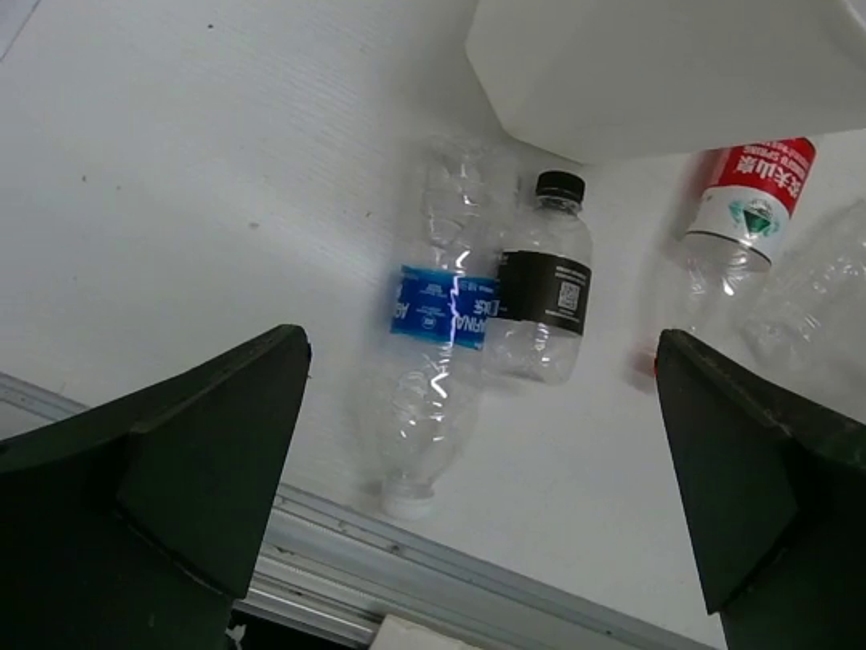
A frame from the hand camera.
Fingertips to the white QR code, what's the distance? Round it. Say it as you would aloud.
Twenty-four centimetres.
Fingertips to the bottle at pixel column 536, row 333, what's the distance? Round it. Say it as you would aloud.
Twenty-three centimetres.
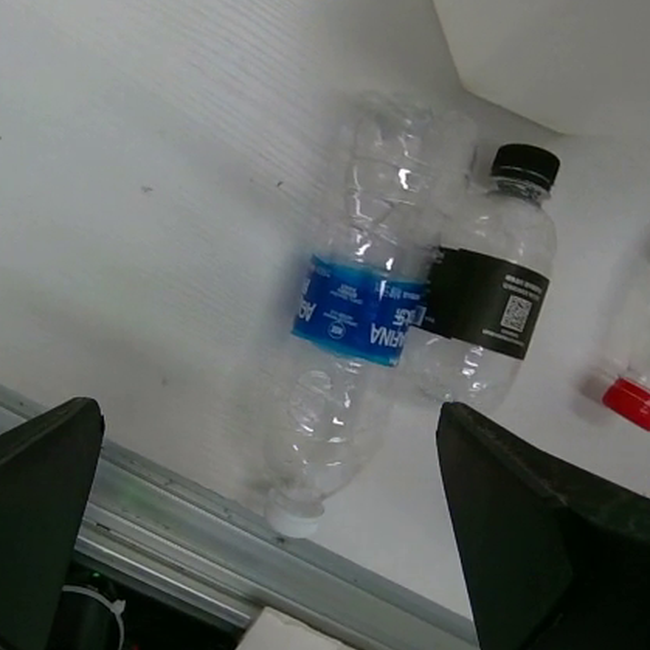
Fingertips to the black label, what's the distance? Round it. Say it as you would aloud.
Seventeen centimetres.
Fingertips to the white QR code, what's the distance? Round it. Say it as you would aloud.
Eighteen centimetres.
